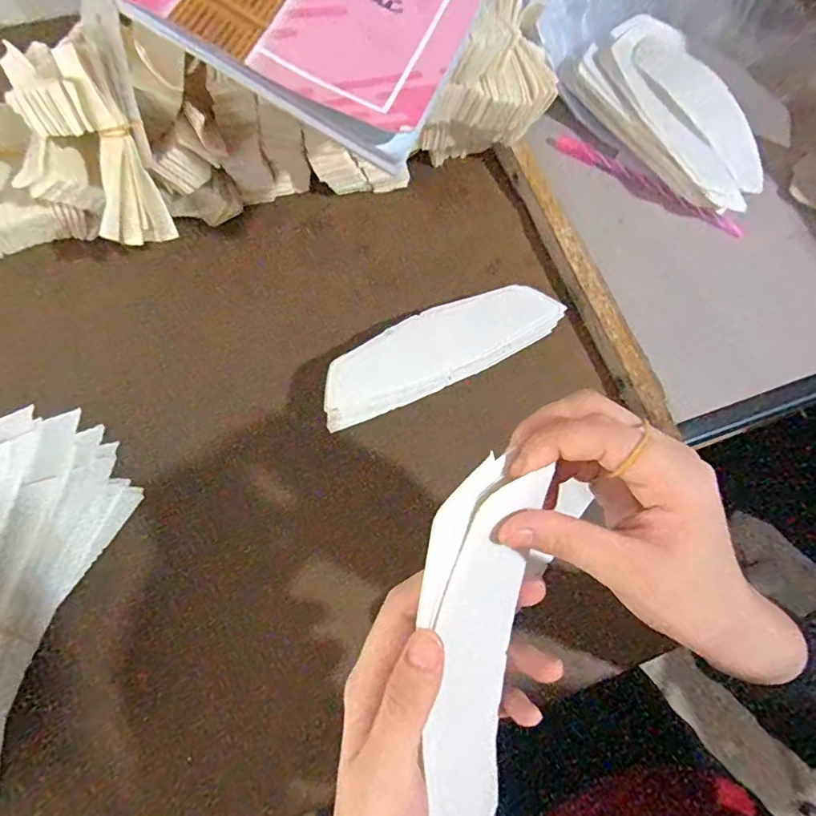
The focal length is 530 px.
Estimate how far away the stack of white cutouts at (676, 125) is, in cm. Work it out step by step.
Edges: (603, 39), (758, 194)
Real size ≈ 19.4 cm
Size in the image = sqrt((758 - 603)^2 + (194 - 39)^2) = 219 px
Distance from the camera = focal length * real size / size in the image = 530 * 19.4 / 219 = 46.9 cm
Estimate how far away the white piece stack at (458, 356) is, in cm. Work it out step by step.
Edges: (323, 412), (561, 302)
Real size ≈ 19.8 cm
Size in the image = sqrt((561 - 323)^2 + (412 - 302)^2) = 262 px
Distance from the camera = focal length * real size / size in the image = 530 * 19.8 / 262 = 40.1 cm
